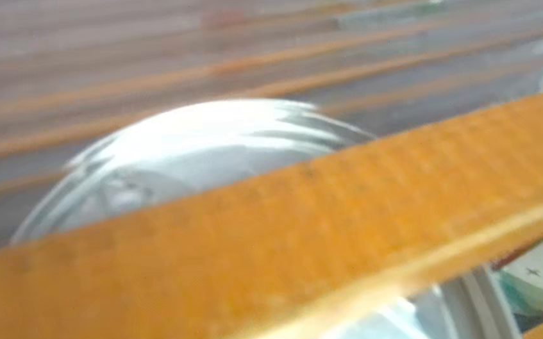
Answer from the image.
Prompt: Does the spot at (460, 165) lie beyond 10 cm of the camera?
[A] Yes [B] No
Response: [B]

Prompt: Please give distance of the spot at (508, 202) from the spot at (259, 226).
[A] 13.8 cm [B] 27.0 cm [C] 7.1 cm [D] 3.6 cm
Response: [D]

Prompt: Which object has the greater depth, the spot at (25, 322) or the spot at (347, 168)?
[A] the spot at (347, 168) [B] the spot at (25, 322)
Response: [A]

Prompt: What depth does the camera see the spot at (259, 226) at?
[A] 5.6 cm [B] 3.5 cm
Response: [A]

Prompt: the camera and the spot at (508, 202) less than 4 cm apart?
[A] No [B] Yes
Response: [A]

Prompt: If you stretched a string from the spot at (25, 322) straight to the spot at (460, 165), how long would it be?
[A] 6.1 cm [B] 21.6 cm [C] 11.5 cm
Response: [A]

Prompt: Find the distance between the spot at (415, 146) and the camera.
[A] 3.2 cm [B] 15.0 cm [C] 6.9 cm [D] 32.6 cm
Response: [C]

